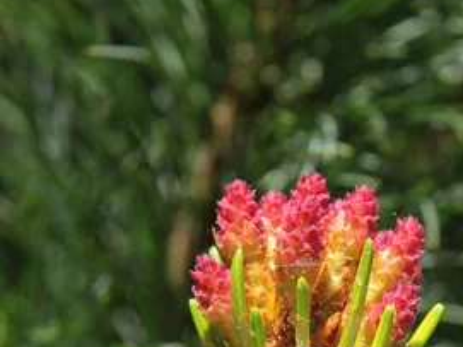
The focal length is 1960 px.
### What's the real length of the pink bud tip @ (303, 223), longest dimension?
12 millimetres

